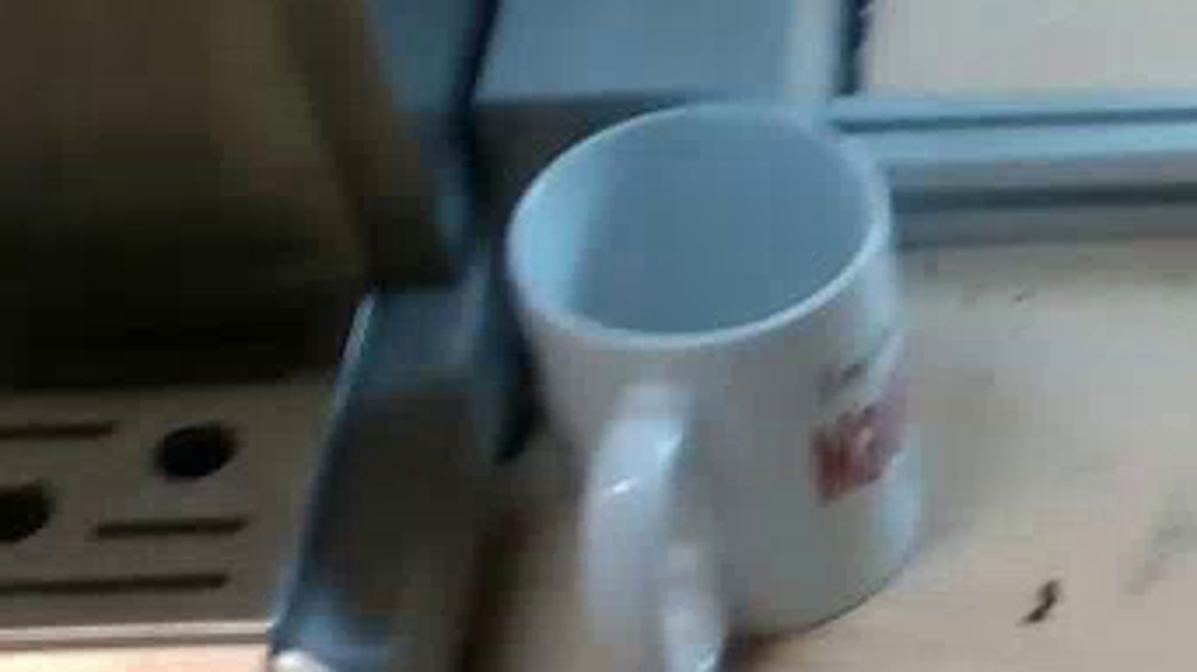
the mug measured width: 0.076 meters
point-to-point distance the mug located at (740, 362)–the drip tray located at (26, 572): 0.160 meters
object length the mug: 0.122 meters
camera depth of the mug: 0.434 meters
